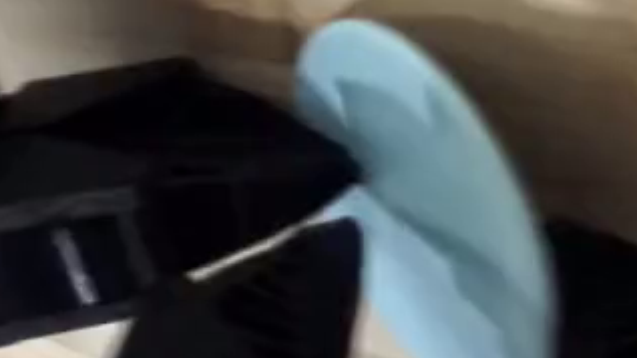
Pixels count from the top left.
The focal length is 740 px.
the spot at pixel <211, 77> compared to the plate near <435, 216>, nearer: The plate near <435, 216>
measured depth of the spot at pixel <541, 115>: 7.4 inches
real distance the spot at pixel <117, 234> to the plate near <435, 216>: 3.0 inches
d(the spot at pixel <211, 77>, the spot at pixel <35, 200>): 3.4 inches
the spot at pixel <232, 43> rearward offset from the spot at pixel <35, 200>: 2.3 inches
